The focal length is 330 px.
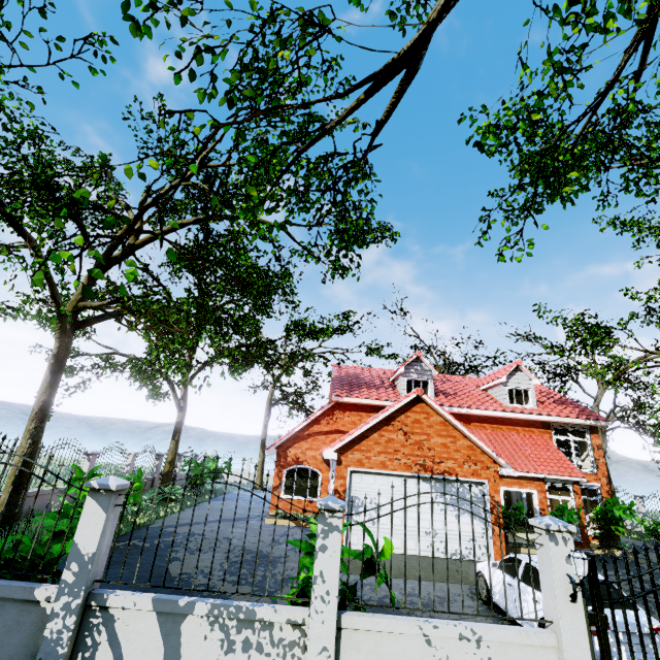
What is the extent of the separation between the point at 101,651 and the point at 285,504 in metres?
13.6

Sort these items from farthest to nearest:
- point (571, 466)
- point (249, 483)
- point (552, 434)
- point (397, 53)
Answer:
point (249, 483) → point (552, 434) → point (571, 466) → point (397, 53)

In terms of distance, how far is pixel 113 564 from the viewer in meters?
8.88

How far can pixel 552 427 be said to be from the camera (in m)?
18.8

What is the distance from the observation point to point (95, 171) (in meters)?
2.89

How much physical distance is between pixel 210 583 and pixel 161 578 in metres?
1.26

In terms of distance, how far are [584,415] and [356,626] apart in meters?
20.4

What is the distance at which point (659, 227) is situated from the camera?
15570 millimetres

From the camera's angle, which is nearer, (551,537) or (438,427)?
(551,537)

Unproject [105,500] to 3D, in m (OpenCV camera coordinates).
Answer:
(-3.18, 2.42, 4.68)

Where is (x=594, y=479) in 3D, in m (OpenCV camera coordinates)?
(14.33, 8.07, 17.88)

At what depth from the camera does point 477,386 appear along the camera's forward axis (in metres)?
22.4

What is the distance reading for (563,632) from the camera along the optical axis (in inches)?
170

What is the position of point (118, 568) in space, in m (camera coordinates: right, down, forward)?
(-5.54, 6.24, 8.62)

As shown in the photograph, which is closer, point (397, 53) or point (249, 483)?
point (397, 53)

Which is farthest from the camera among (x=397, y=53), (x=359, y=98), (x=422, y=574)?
(x=422, y=574)

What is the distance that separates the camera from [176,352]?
1060cm

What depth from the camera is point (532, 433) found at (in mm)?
18625

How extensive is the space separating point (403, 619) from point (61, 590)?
451cm

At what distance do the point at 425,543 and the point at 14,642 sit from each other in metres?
10.8

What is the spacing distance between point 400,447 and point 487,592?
481cm

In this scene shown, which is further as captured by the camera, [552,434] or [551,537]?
[552,434]

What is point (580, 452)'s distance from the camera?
19.8 m
